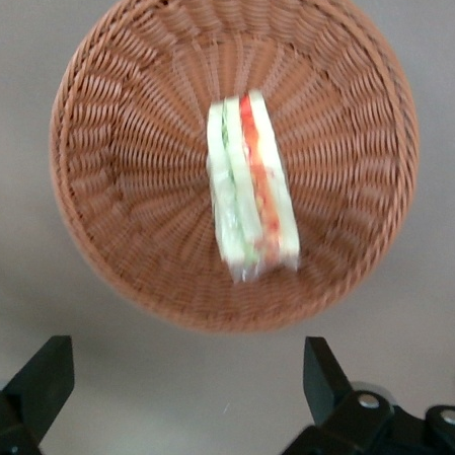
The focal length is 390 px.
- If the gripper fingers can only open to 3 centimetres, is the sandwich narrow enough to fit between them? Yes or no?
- no
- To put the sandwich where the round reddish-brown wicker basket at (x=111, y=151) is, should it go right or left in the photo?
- left
